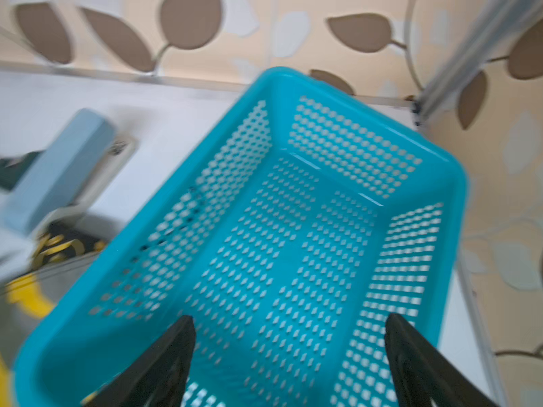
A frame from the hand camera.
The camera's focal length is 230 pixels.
Query: Kindly provide the distance between the spot at pixel (52, 304) and the turquoise basket located at (342, 147). Answer in a sentence.
Result: It's about 351 millimetres.
Query: Kindly provide the distance between the spot at pixel (451, 335) and the spot at pixel (223, 64). Answer in a sentence.
Result: It's about 487 millimetres.
Query: Kindly provide the distance between the spot at pixel (185, 220) and the spot at pixel (288, 348). Answer in a sentence.
Result: It's about 174 millimetres.
Query: Kindly provide the distance between the spot at pixel (239, 391) and the spot at pixel (511, 35). Answer in a sentence.
Result: It's about 540 millimetres.
Query: Which is further off, the spot at pixel (451, 335) or the spot at pixel (223, 64)? Answer in a sentence.
Result: My answer is the spot at pixel (223, 64).
Query: is the turquoise basket located at (342, 147) closer than 600 millimetres to the camera
Result: Yes.
